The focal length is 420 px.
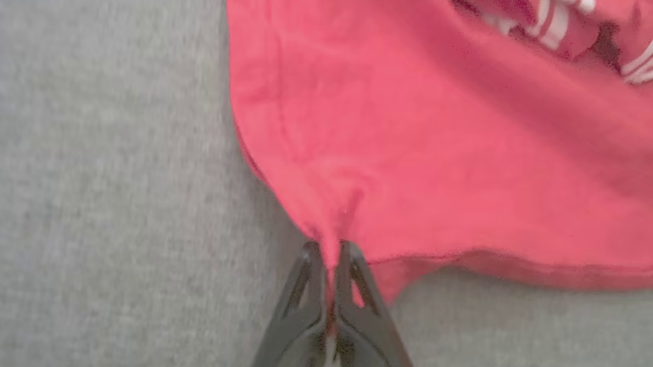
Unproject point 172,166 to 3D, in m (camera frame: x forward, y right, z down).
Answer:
(0.119, -0.044, -0.005)

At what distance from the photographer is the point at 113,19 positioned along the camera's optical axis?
0.436 ft

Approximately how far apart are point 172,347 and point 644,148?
0.214 meters

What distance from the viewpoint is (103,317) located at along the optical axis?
97mm

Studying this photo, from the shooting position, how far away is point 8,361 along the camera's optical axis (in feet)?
0.285

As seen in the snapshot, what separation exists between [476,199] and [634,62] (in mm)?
167

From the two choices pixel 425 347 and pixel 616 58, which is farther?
pixel 616 58

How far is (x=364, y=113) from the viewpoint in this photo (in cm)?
15.7

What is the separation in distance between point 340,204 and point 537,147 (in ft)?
0.359

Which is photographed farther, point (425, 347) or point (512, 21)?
point (512, 21)

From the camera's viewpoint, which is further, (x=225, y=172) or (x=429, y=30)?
(x=429, y=30)

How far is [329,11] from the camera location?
0.549 ft

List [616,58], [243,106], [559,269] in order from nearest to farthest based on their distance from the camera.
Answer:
[243,106] < [559,269] < [616,58]

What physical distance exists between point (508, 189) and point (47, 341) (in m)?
0.161

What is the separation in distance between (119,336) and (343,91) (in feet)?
0.356

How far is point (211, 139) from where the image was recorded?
127 mm

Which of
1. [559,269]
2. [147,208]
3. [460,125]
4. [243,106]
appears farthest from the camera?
[460,125]

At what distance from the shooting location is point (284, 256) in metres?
0.121

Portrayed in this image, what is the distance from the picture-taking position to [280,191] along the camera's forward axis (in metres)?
0.119

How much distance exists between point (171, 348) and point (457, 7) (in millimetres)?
172

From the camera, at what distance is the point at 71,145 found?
11.0 cm

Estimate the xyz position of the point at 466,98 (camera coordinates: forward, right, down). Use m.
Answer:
(0.182, 0.061, -0.037)

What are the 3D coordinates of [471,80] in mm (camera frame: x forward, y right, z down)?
(184, 63, -45)
